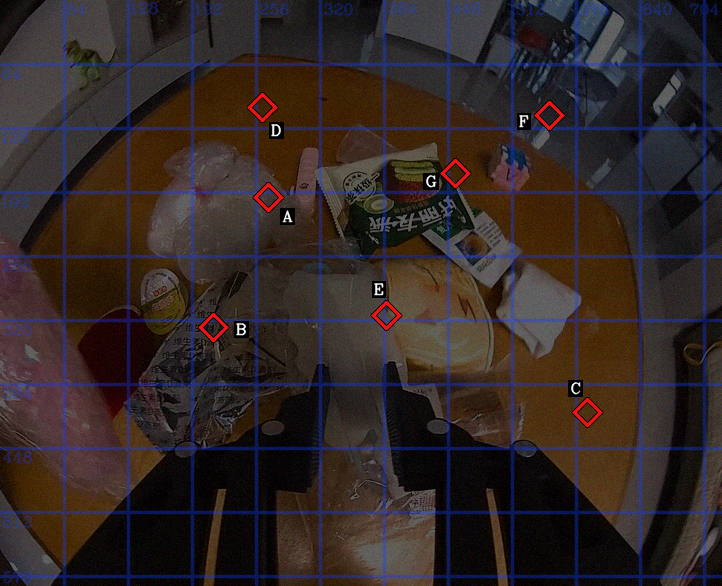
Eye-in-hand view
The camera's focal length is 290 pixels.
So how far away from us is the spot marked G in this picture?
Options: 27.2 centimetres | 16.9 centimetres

27.2 centimetres

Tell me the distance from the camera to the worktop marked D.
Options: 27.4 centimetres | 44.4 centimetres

27.4 centimetres

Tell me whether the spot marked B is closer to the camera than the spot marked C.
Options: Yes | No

Yes

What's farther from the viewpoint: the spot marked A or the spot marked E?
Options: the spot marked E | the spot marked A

the spot marked A

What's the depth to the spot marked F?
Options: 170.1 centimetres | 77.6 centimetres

170.1 centimetres

